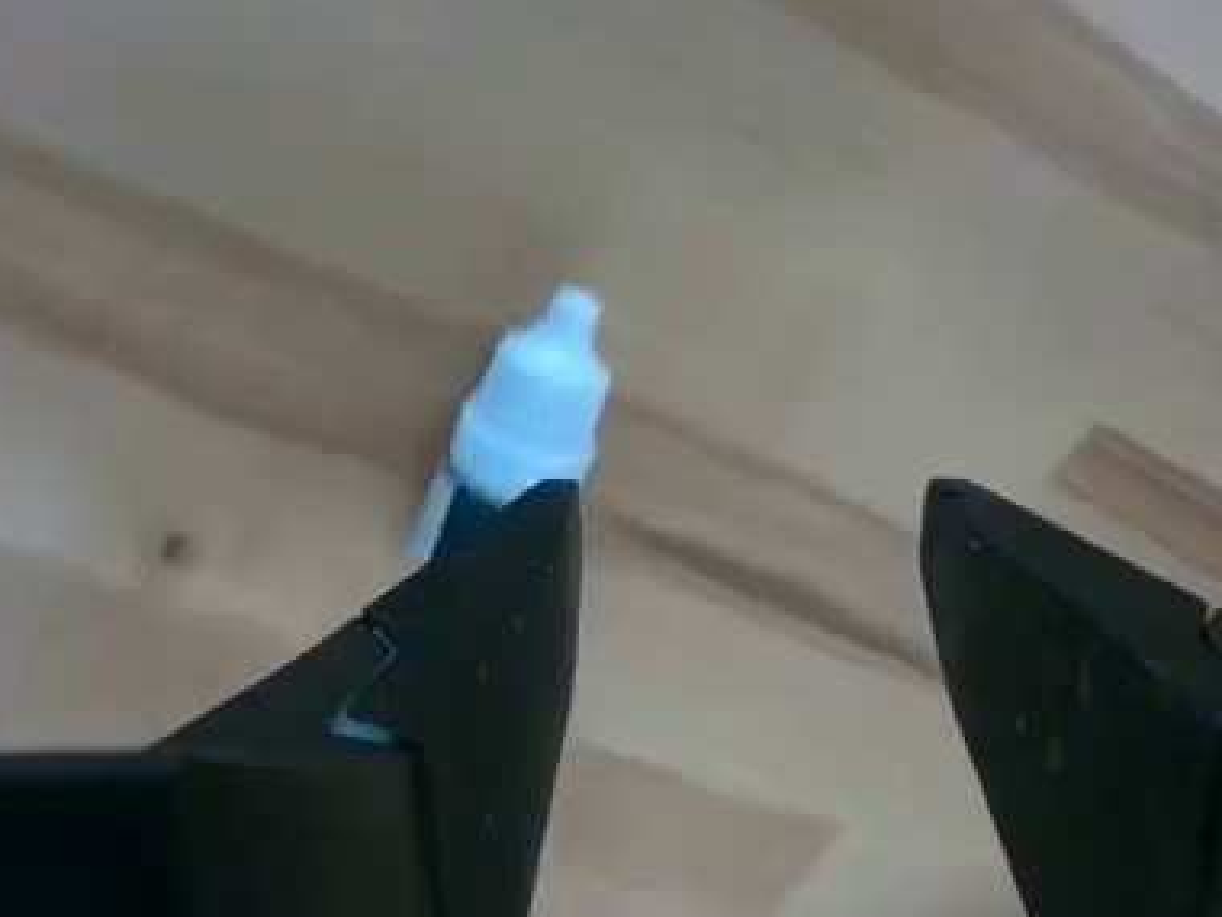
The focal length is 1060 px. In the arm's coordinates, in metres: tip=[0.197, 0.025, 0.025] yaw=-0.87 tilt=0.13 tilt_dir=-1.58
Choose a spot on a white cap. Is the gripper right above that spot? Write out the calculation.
White cap: at (535, 407)
Going straight down, the gripper lands at: (725, 369)
Gap right in the picture ≈ -0.025 m
Gap up in the picture ≈ 0.003 m
Picture right, in the arm's axes = (cos(yaw), sin(yaw)) = (cos(-0.87), sin(-0.87)) = (0.645, -0.764)
Picture up, in the arm's axes = (-sin(yaw), cos(yaw)) = (0.764, 0.645)
Move = gap right × picture right + gap up × picture up = -0.025 × (0.645, -0.764) + 0.003 × (0.764, 0.645) = (-0.014, 0.021) m
Target = tip + move = (0.197, 0.025) + (-0.014, 0.021) = (0.183, 0.046) m
Distance to move = √((-0.014)² + 0.021²) = 0.025 m
Lined up (within 0.02 m)? 0.025 ≥ 0.02, so no
